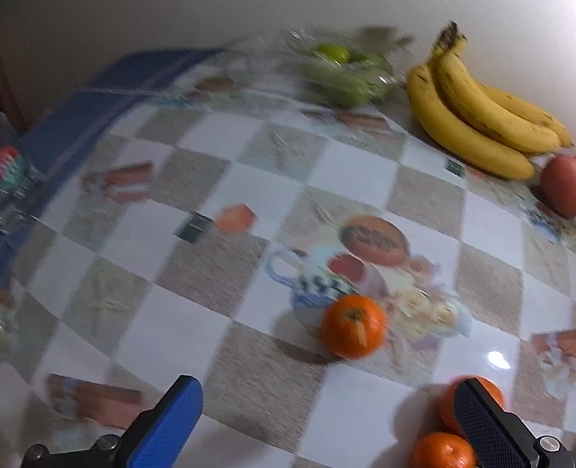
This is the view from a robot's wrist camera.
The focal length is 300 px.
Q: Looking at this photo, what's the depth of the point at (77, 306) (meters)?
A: 0.187 meters.
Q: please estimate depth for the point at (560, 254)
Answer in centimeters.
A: 20.9 centimeters.
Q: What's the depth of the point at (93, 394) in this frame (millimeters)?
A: 151 millimeters.
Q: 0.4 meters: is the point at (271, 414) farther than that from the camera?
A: No.
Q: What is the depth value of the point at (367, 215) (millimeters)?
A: 227 millimeters.
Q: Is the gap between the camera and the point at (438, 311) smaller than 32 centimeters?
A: Yes.
